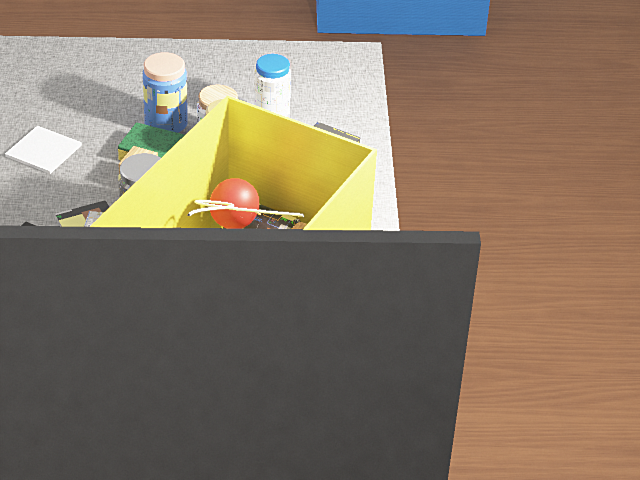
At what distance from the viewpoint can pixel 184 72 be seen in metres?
2.58

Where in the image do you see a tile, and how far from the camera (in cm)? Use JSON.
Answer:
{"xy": [43, 149], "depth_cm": 257.6}

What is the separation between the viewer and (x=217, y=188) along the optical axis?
231.6cm

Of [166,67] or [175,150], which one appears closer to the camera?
[175,150]

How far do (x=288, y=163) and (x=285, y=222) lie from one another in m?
0.09

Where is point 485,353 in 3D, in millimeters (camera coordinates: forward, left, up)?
(3301, -358, -246)

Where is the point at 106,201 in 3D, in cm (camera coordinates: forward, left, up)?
(248.9, 34.8, 6.3)

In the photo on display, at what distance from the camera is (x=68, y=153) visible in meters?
2.57

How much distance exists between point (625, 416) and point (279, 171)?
1.16 metres

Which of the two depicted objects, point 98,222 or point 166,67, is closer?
point 98,222

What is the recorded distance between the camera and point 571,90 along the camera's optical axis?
405.9 cm

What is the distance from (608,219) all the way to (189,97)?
4.385 ft

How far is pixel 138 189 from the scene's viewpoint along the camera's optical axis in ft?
7.17

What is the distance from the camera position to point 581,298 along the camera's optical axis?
3444 mm

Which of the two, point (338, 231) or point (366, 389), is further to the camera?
point (366, 389)

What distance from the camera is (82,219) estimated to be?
96.53 inches

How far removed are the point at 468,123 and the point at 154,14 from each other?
0.97 meters

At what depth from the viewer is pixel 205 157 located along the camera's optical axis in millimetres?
2345
